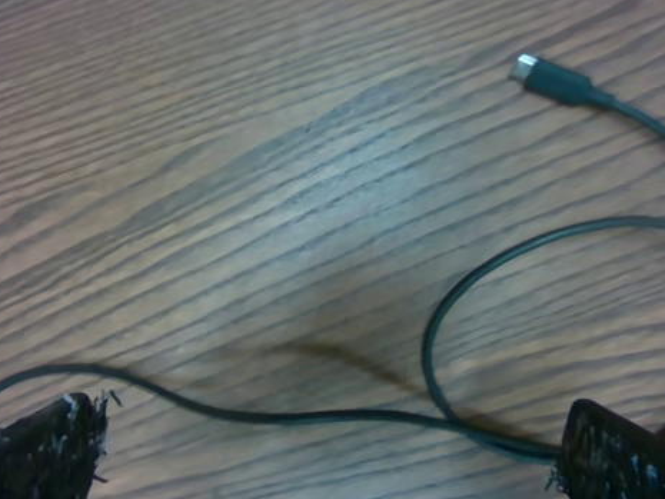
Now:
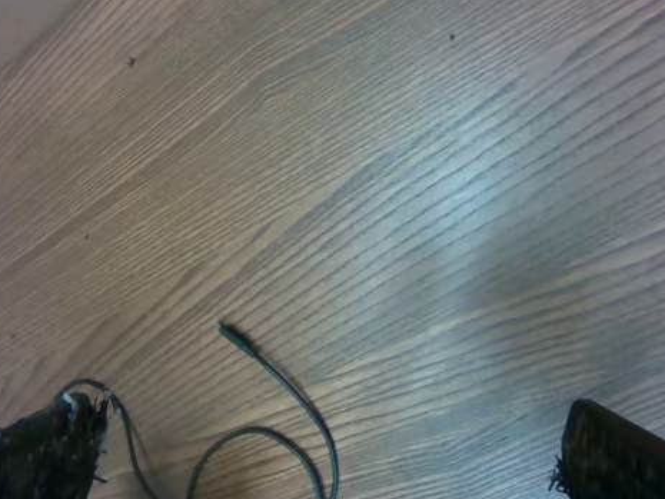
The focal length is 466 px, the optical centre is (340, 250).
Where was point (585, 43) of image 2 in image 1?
out of view
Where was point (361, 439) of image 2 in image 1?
out of view
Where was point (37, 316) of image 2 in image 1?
out of view
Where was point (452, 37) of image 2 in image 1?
out of view
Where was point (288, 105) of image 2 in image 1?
out of view
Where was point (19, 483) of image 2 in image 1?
on the gripper
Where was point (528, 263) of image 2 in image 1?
[621, 276]
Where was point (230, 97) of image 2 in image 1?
out of view
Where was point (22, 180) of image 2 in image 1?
out of view
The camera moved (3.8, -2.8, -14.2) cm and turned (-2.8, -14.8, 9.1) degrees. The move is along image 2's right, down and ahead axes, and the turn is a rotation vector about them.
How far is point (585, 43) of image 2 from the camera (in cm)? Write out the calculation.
Same point in image 1: out of view, so can't triangulate
Depth ~ 28.0 cm
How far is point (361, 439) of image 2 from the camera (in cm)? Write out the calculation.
Same point in image 1: out of view, so can't triangulate
Depth ~ 32.9 cm
